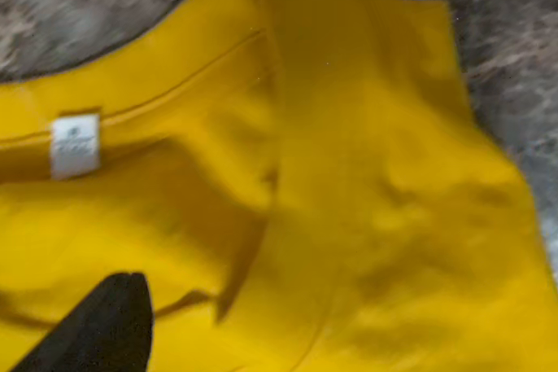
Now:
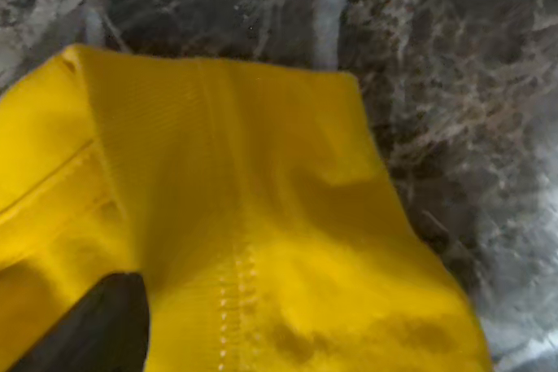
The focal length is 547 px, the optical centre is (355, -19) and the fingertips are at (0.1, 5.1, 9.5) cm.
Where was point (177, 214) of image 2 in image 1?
[318, 86]
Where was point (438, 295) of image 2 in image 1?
[502, 167]
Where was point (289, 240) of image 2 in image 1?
[396, 117]
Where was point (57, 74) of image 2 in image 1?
out of view
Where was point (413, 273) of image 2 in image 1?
[485, 150]
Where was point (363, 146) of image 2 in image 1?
[448, 59]
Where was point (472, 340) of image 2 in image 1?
[525, 201]
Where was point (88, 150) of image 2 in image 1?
[244, 44]
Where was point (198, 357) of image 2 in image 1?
[326, 193]
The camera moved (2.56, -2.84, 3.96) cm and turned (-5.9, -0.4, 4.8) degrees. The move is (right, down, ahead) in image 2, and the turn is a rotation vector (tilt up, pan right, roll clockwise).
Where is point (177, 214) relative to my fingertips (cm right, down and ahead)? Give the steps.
Match in image 1: (318, 86)
Lens distortion: small
Without the rotation = (318, 86) rotated by (5.9, 0.4, -4.8) degrees = (329, 31)
Disparity in y = 31 - 214 = -183 px
Pixels from centre = 31 - (-19) = 50 px
Depth = (focal length * move down - pixels from centre * move ahead) / disparity = (547 * (-2.84) - 50 * 3.96) / (-183) = (-1553.48 - 198) / (-183) = -1751.48 / (-183) = 9.6 cm
Right of the camera: about -3.1 cm
Down from the camera: about 3.8 cm
Offset = (right, down, depth) - fingertips = (-3.1, 3.8, 9.6) - (0.1, 5.1, 9.5) = (-3.2, -1.3, 0.1) cm
Is that point where the fingertips would close? maybe
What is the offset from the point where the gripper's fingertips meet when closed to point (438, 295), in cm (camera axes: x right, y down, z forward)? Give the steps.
Match in image 1: (502, 167)
Lens distortion: small
Without the rotation = (502, 167) rotated by (5.9, 0.4, -4.8) degrees = (514, 94)
Disparity in y = 94 - 295 = -201 px
Pixels from centre = 94 - (-19) = 113 px
Depth = (focal length * move down - pixels from centre * move ahead) / disparity = (547 * (-2.84) - 113 * 3.96) / (-201) = (-1553.48 - 447.48) / (-201) = -2000.96 / (-201) = 10.0 cm
Right of the camera: about 1.5 cm
Down from the camera: about 5.3 cm
Offset = (right, down, depth) - fingertips = (1.5, 5.3, 10.0) - (0.1, 5.1, 9.5) = (1.4, 0.2, 0.5) cm
Is that point where the fingertips would close? yes
